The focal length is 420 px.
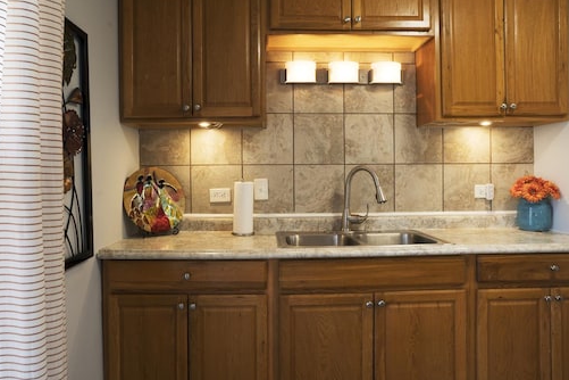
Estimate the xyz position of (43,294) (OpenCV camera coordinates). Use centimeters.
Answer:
(-63, 27, 111)

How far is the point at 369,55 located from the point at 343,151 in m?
0.61

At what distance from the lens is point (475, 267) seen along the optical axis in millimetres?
1998

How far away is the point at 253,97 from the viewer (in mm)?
2180

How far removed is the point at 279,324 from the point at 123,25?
66.5 inches

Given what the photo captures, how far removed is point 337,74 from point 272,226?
0.98 metres

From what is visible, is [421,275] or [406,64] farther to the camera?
[406,64]

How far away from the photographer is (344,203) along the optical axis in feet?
8.08

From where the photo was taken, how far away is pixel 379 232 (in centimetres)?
249

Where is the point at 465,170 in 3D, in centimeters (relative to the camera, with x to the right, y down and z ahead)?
(112, -12, 259)

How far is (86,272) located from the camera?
5.92ft

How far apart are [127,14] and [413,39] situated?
1.54 metres

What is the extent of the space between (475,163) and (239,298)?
5.50 ft

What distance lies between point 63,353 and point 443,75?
6.90 feet

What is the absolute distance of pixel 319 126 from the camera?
2.53 meters

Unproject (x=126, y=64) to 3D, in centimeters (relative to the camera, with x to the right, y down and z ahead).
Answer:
(-82, -65, 215)

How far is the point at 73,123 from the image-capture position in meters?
1.62

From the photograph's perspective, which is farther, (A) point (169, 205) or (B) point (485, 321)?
(A) point (169, 205)

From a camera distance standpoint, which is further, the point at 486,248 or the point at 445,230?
the point at 445,230

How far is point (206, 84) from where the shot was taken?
2.18 meters

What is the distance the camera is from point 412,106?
2.54m
